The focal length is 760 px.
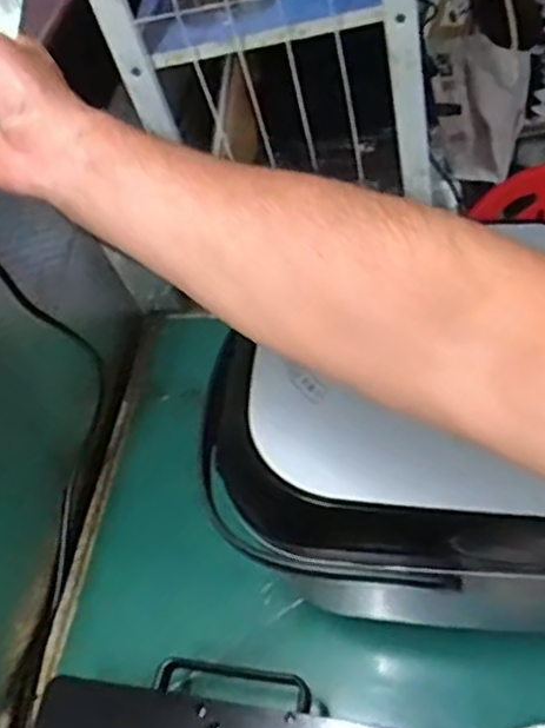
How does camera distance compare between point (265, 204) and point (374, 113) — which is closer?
point (265, 204)

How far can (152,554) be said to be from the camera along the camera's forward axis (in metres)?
0.836

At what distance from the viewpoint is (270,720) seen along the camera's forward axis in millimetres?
608

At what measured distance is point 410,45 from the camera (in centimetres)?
73.2

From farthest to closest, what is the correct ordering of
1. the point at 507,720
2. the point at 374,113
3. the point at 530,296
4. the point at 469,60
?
the point at 469,60, the point at 374,113, the point at 507,720, the point at 530,296

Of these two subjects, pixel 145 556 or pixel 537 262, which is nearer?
pixel 537 262

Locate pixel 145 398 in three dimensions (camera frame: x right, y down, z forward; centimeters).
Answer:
(-15.5, 4.2, 92.6)

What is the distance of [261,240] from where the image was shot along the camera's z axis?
345mm

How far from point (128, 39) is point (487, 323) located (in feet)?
1.894

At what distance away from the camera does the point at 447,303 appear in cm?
30.2

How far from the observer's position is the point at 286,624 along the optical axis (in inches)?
28.60

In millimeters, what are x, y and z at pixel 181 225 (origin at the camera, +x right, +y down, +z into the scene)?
(-44, -67, 367)

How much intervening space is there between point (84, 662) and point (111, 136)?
57.1cm

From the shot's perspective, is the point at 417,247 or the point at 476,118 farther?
the point at 476,118

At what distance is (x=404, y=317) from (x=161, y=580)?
584 millimetres

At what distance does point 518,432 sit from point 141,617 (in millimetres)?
595

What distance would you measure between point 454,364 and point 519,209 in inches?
51.48

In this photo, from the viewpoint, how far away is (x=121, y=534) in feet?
2.811

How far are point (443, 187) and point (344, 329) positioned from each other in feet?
2.799

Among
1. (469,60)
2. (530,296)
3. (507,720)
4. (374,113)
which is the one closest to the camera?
(530,296)

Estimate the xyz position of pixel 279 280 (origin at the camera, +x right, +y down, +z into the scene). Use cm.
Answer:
(0.3, -3.8, 34.5)

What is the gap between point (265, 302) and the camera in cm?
35.4

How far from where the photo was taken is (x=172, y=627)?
0.776 m
